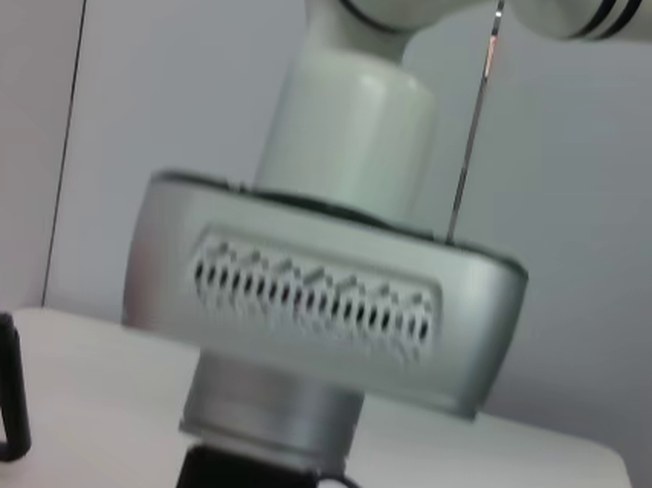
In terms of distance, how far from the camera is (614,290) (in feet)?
2.904

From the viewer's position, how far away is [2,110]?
0.811 meters

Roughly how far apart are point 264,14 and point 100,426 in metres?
0.417

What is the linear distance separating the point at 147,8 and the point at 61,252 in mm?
259

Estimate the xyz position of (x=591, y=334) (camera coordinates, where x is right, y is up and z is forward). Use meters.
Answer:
(0.254, -0.087, 0.894)

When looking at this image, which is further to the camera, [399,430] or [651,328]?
[651,328]

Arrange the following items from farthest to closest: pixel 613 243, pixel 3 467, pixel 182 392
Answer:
1. pixel 613 243
2. pixel 182 392
3. pixel 3 467

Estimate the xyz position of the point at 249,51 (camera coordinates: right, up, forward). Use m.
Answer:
(-0.073, 0.186, 0.890)

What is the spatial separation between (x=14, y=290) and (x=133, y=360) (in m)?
0.160

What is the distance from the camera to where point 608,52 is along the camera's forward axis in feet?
2.796

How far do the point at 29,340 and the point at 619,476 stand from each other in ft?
1.700

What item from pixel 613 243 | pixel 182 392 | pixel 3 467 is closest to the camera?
pixel 3 467

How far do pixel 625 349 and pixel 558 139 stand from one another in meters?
0.212

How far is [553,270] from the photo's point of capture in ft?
2.920

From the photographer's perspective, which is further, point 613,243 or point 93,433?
point 613,243

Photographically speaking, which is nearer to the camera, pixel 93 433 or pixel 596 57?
pixel 93 433

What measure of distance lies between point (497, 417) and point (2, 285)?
488 millimetres

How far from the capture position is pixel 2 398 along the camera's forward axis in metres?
0.559

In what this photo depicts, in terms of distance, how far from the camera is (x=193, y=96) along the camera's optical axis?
90.4 cm

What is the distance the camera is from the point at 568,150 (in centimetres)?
87.0

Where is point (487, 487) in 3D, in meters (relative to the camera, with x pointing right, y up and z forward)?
(0.122, -0.184, 0.709)

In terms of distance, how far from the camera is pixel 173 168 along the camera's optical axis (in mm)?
918

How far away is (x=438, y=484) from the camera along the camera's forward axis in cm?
69.5
